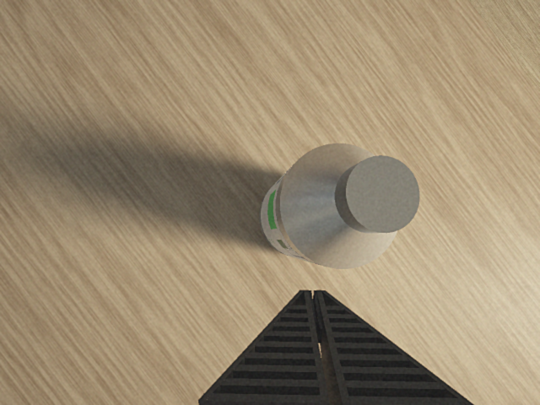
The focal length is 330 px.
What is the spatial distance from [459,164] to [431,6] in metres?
0.152

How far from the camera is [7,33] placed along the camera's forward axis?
0.255 meters

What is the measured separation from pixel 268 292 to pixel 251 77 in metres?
0.178

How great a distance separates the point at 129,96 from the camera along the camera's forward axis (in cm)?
26.2

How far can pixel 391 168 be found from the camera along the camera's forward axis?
128 millimetres

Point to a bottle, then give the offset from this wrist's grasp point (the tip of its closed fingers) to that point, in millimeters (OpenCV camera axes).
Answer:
(325, 206), offset (8, -35, 17)

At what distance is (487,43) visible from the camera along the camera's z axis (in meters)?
0.314

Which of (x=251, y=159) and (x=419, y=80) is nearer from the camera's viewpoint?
(x=251, y=159)

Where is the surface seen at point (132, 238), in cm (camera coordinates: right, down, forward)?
(-10.5, 2.7, 25.2)

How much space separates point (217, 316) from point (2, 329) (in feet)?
0.492

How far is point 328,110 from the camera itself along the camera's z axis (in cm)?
28.5

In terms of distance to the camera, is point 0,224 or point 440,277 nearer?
point 0,224

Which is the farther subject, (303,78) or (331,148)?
(303,78)

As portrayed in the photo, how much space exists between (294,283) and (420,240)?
4.53 inches

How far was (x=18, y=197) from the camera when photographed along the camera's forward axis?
24.4 centimetres

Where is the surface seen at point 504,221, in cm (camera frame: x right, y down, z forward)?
(21.1, 1.7, 29.7)

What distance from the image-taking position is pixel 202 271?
25.6 centimetres

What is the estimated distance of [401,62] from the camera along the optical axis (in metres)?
0.299
